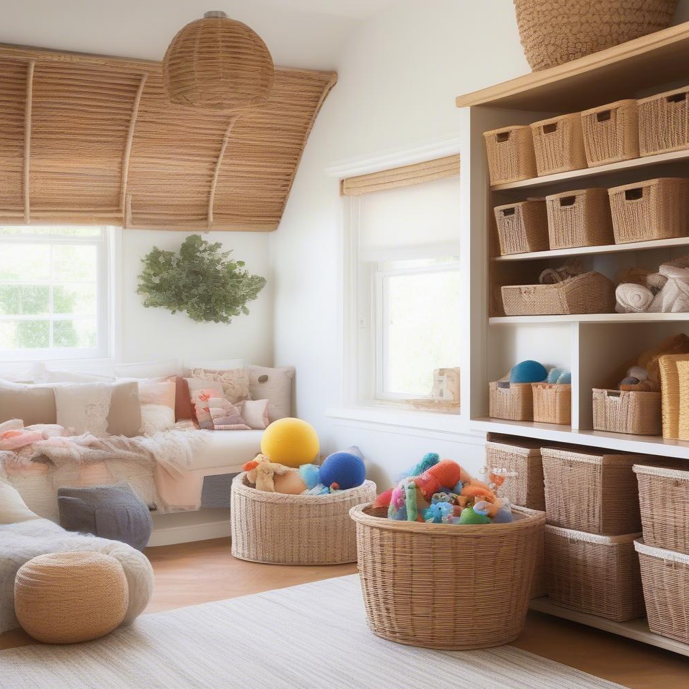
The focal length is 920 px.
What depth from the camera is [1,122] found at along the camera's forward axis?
4692 millimetres

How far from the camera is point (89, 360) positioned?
208 inches

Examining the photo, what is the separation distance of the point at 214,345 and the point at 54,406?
1.27m

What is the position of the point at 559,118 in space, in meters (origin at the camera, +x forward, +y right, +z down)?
(3.25, 0.76, -0.80)

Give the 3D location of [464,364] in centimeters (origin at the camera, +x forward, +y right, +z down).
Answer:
(363, 47, 8)

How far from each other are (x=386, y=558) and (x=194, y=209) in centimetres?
309

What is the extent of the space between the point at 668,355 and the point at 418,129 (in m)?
2.00

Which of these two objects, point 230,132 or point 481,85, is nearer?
point 481,85

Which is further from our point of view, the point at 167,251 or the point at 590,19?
the point at 167,251

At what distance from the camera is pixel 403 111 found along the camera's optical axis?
15.2ft

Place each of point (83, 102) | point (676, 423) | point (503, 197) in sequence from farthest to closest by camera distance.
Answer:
point (83, 102) → point (503, 197) → point (676, 423)

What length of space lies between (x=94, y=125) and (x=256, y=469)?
2044mm

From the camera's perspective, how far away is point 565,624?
3382mm

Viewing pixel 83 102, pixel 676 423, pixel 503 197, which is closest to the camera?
pixel 676 423

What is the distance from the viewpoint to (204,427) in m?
5.09

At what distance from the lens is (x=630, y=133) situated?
3045 millimetres

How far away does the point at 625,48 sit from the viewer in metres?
2.93

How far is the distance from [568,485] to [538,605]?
493mm

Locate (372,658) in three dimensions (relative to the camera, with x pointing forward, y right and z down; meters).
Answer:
(2.98, 0.09, 1.02)

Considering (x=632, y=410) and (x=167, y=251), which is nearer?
(x=632, y=410)

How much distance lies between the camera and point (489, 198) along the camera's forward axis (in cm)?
361

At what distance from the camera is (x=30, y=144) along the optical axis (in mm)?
4820

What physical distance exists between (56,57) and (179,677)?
3056mm
